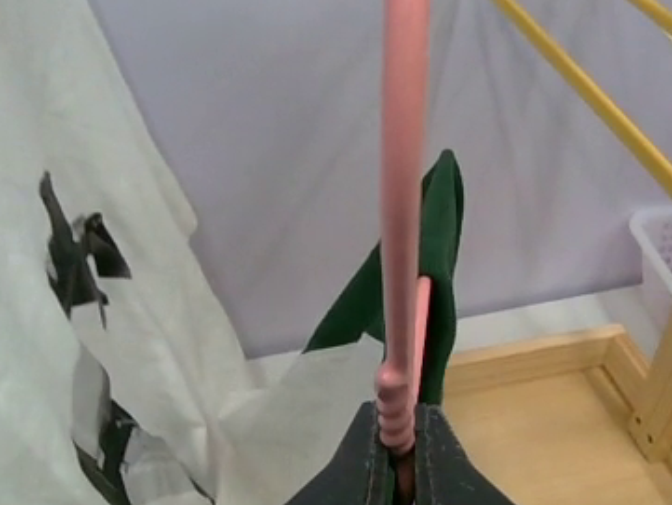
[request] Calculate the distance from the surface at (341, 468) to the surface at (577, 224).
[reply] 719 mm
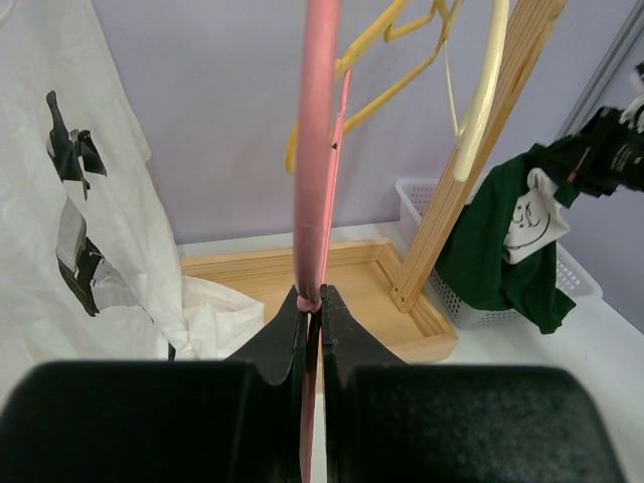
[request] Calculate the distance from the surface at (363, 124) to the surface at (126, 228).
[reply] 419 mm
